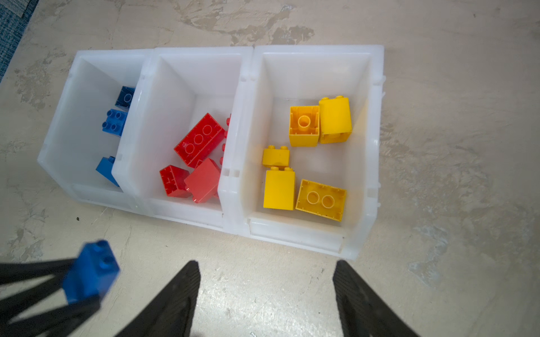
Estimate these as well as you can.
To bring the small blue brick @ (94, 270) and the gripper together by moving only the gripper, which way should it go in the camera view: left or right?

Left

If this image were projected onto a thin screen and watched from in front of the screen, would the yellow brick @ (321, 199) appear to the left or right of the small blue brick @ (94, 270)?

Right

